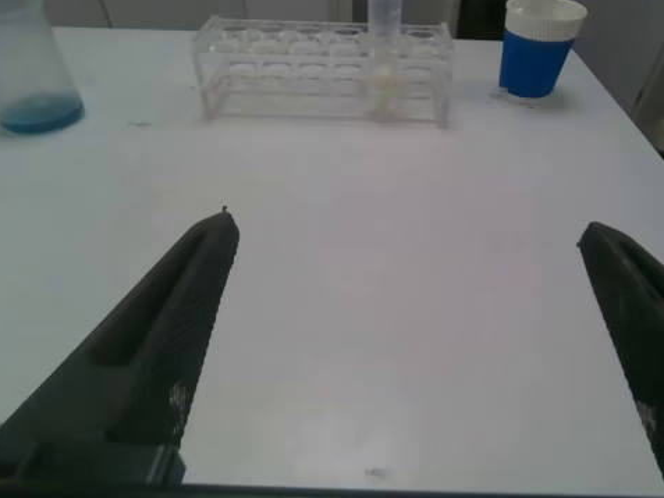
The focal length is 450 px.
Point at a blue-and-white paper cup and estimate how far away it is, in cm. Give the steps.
Pixel: (543, 24)
Opposite edges: (504, 46), (568, 52)
Apparent size = sqrt((568 - 504)**2 + (52 - 46)**2) = 64 px
Physical size ~ 6.3 cm
Distance from the camera = focal length * physical size / apparent size = 450 * 6.3 / 64 = 44.3 cm
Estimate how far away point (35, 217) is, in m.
0.335
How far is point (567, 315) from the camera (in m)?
0.282
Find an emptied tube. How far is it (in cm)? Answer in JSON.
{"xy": [389, 81], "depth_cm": 42.2}
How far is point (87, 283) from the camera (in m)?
0.291
